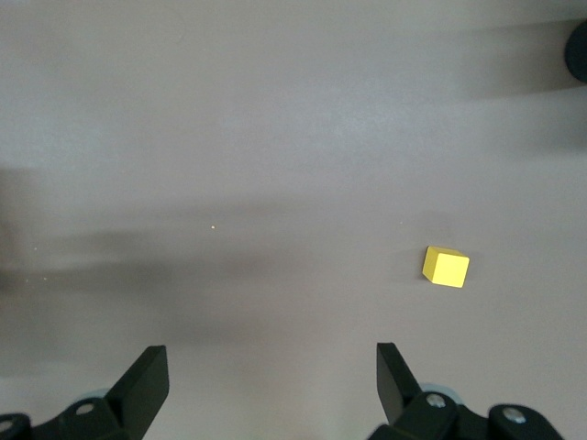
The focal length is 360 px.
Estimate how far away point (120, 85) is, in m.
0.557
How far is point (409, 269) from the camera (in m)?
0.599
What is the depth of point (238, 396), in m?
0.648
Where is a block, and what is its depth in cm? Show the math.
Pixel: (447, 267)
Opposite edges: (441, 285), (449, 249)
Span in the image = √((449 − 441)² + (285 − 249)²) = 37 px
Actual span ≈ 5.7 cm
Depth = focal length × actual span / span in the image = 360 × 5.7 / 37 = 55.5 cm
